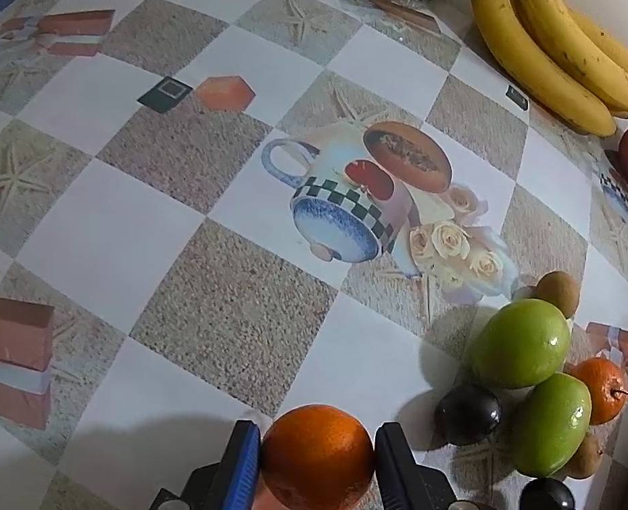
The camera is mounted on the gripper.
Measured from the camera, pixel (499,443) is 0.170 meters away.
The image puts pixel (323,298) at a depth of 0.178 meters.
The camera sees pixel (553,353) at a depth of 0.158 meters.
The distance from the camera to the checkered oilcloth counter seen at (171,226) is 0.174 meters.
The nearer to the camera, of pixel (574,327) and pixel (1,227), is pixel (1,227).
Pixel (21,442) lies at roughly 0.122 meters from the camera.
